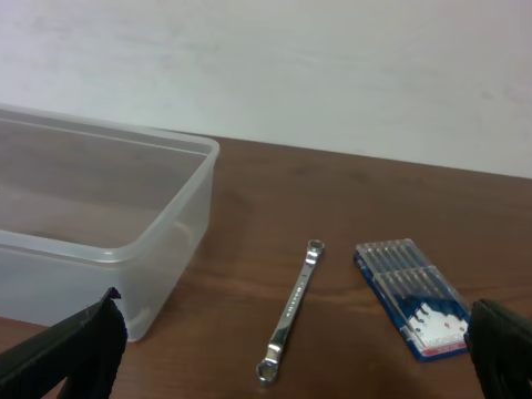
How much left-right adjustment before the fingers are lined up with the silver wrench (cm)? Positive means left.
1.9
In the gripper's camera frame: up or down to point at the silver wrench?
down
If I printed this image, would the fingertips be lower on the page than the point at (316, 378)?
No.
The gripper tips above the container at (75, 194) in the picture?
No.
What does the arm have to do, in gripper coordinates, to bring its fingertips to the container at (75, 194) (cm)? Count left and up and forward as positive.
[25.1, -9.6, 30.1]
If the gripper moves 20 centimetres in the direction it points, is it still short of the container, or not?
Yes.
